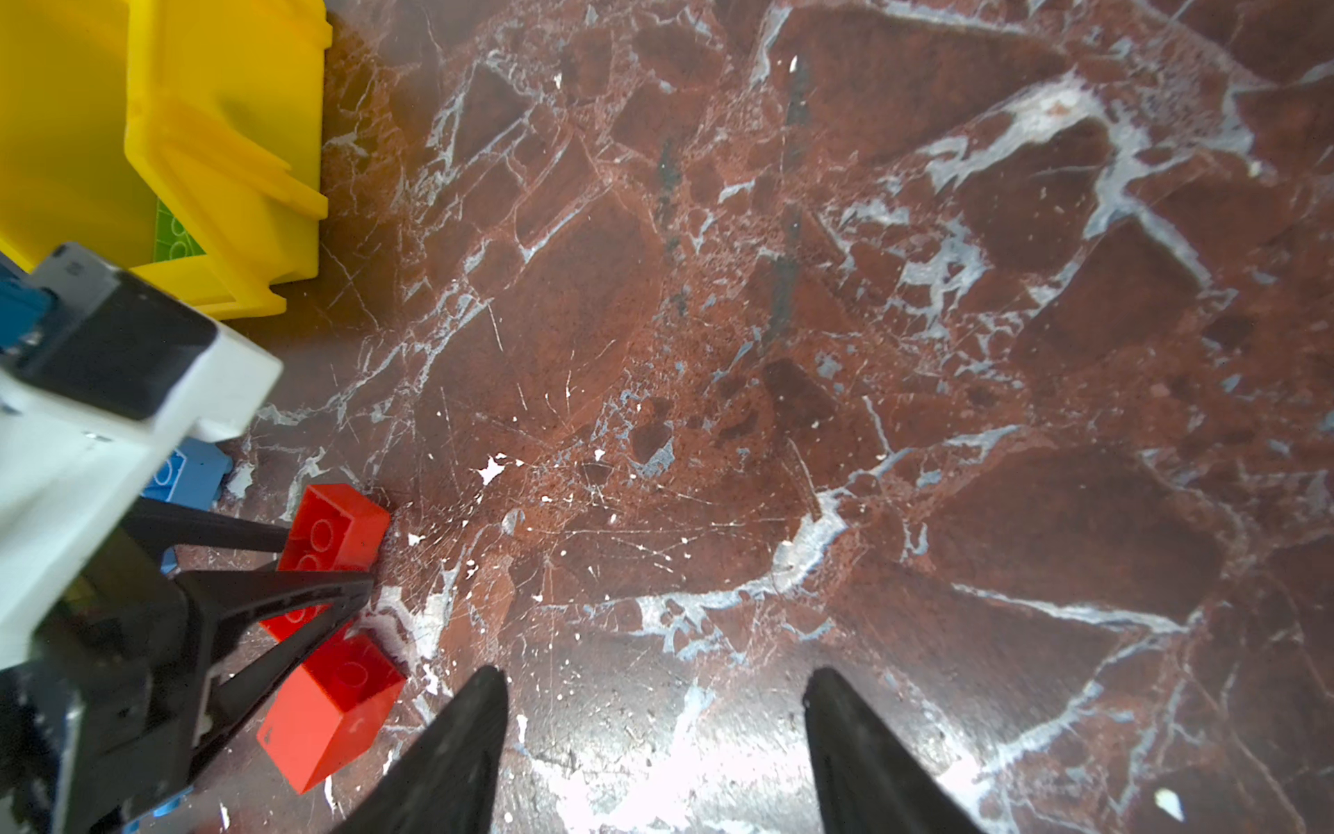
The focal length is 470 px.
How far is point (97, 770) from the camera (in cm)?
11.9
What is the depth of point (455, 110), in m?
0.23
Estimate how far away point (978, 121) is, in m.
0.16
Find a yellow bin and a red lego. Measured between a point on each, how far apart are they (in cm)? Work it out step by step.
Yellow bin: pixel (155, 96), depth ≈ 17.2 cm
Red lego: pixel (335, 699), depth ≈ 18.6 cm
Difference across the image ≈ 22.2 cm
Depth difference = 18.6 - 17.2 = 1.4 cm
Total distance = √(difference across the image² + depth difference²) = √(22.2² + 1.4²) = 22.2 cm
